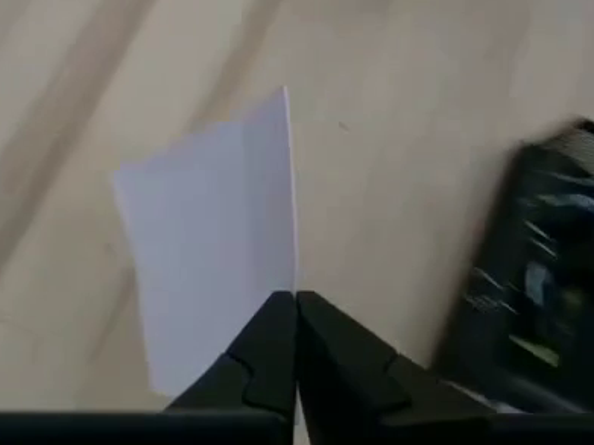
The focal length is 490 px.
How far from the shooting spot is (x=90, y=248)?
0.624 feet

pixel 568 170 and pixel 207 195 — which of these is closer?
pixel 207 195

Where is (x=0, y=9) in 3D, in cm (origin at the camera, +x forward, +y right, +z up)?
(19.7, -12.7, 9.1)

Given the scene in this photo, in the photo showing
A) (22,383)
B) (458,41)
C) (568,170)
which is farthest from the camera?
(458,41)

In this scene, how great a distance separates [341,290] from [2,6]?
189 mm

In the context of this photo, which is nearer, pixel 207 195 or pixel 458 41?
pixel 207 195

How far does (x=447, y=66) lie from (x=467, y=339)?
126mm

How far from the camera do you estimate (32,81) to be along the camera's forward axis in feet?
0.641

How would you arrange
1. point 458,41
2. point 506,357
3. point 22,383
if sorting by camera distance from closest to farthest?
point 22,383, point 506,357, point 458,41

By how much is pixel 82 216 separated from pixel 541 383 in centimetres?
19.3

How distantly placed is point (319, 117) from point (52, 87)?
11.5cm

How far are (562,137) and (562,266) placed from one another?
0.058 metres

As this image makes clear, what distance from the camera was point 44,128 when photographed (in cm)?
19.3

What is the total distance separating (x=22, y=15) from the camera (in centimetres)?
19.8

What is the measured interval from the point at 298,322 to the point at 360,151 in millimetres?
146

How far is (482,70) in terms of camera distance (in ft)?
0.798

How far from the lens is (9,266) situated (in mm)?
182

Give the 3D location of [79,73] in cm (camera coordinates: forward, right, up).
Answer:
(20.0, -9.3, 6.3)

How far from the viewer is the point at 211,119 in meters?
0.210

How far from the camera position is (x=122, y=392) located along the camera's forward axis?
0.605 feet

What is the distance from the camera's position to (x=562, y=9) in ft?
0.850

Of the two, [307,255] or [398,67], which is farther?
[398,67]

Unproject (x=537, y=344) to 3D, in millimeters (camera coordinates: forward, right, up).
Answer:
(205, 94, -48)
